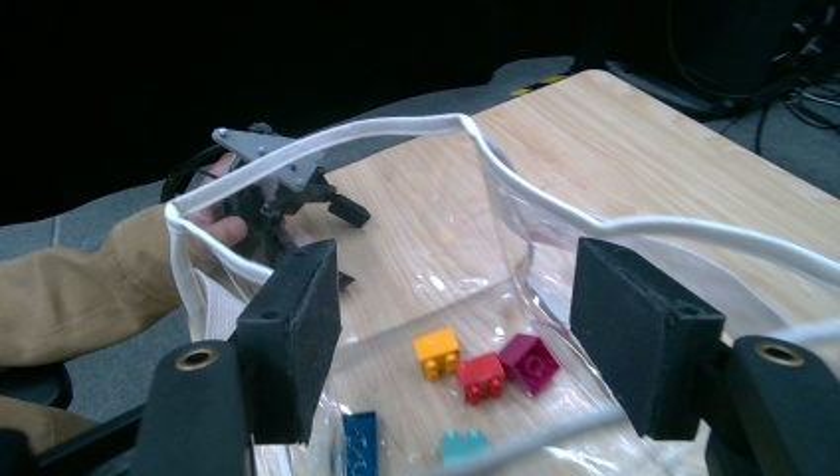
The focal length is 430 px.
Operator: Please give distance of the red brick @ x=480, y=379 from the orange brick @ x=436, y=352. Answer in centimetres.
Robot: About 4 cm
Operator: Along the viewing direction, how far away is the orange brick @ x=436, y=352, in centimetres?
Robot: About 32 cm
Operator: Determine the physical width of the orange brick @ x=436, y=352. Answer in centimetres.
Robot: About 3 cm
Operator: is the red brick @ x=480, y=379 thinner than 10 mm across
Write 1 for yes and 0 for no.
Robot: 0
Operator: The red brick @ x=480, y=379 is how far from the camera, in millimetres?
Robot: About 300 mm
